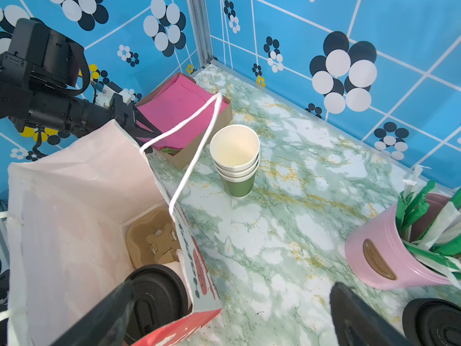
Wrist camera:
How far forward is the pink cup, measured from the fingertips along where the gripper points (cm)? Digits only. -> 14.9
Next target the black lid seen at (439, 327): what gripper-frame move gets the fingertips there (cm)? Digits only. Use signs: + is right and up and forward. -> (31.0, -22.6, 11.3)
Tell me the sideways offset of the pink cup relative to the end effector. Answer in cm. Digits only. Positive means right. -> 21.9
